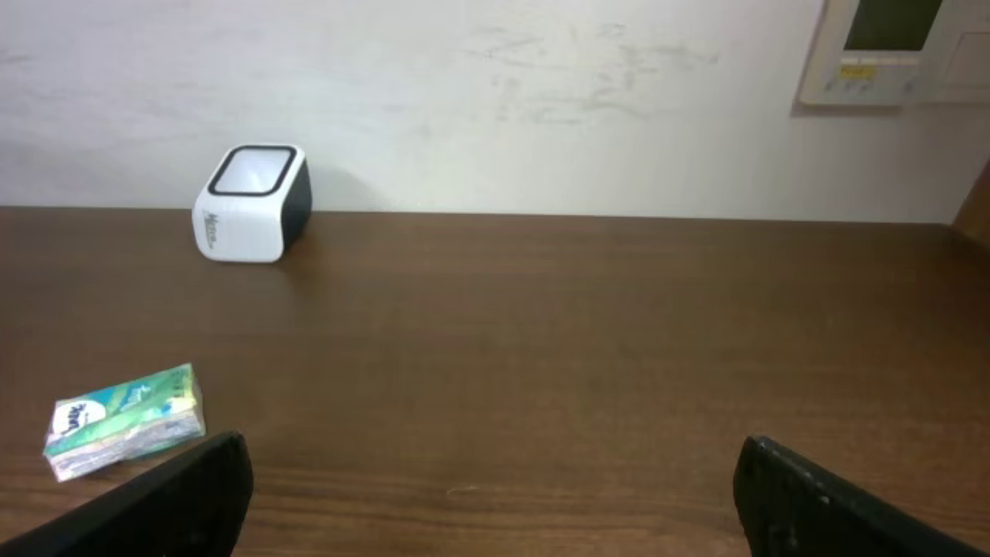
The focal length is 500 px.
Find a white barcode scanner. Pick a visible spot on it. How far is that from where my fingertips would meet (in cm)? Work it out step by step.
Where the fingertips would meet: at (489, 461), depth ≈ 9.5 cm
White barcode scanner: at (252, 208), depth ≈ 48.6 cm
Ahead = object depth - fingertip depth = 48.6 - 9.5 = 39.1 cm
Right of the fingertips ≈ -23.1 cm
Down from the fingertips ≈ -10.1 cm
Total distance = √(ahead² + right² + down²) = √(39.1² + (-23.1)² + (-10.1)²) = 46.5 cm
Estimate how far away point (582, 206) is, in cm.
63.0
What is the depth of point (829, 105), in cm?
55.9
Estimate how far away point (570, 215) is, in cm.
62.8
